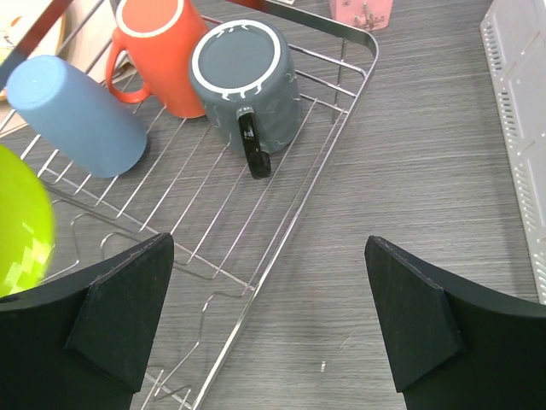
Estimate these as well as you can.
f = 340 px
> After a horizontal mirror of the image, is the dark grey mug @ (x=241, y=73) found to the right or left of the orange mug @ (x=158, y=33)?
left
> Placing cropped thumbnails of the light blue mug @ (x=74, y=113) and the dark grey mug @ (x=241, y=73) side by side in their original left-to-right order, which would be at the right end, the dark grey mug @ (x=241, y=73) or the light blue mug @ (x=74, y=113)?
the dark grey mug
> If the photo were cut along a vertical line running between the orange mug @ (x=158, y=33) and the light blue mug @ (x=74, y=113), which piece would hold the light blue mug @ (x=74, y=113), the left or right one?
left
